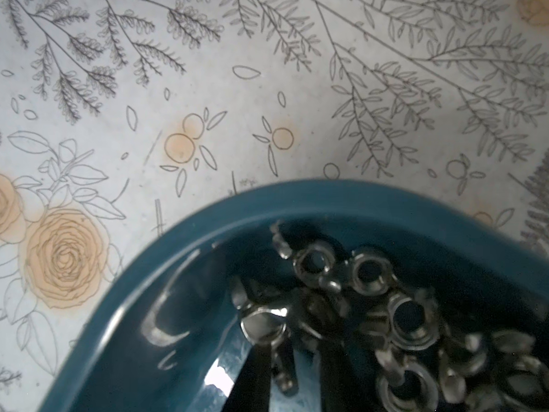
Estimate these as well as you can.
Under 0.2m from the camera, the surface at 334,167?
Yes.
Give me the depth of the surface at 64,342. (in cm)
13.7cm.
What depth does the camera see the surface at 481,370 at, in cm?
9.4cm.
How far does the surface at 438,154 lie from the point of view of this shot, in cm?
10.8cm.
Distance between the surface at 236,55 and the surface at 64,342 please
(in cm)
13.0cm.
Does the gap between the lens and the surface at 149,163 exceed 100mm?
Yes.
